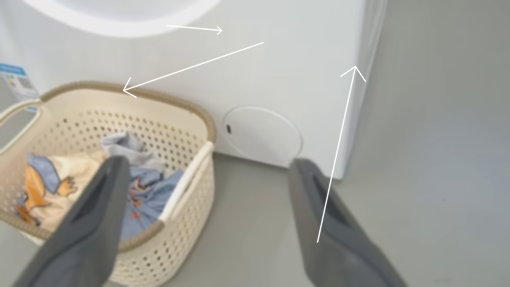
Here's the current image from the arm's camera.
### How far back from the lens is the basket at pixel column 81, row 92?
54.5 centimetres

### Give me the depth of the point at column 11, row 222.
40.4 centimetres

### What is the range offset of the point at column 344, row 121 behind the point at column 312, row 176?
36.3 centimetres

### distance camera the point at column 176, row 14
43.4 centimetres

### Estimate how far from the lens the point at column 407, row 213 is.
53.0 centimetres

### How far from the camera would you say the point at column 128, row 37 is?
46.8 centimetres

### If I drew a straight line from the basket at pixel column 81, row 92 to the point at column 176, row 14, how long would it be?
20.7 centimetres

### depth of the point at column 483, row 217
52.2 centimetres

